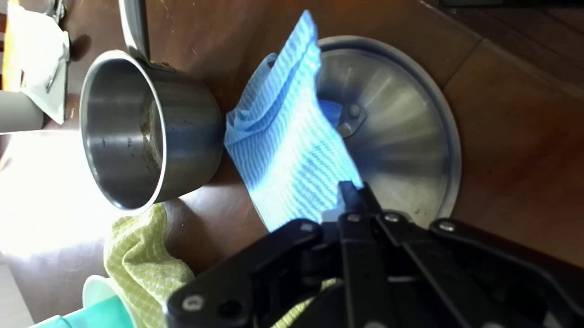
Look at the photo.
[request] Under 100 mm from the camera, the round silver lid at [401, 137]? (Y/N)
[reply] N.
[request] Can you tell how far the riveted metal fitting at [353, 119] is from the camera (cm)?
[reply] It's roughly 26.8 cm from the lens.
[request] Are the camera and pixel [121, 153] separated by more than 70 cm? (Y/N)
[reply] N.
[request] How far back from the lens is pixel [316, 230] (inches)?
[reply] 4.7 in from the camera.
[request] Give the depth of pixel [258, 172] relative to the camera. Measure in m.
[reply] About 0.295 m.
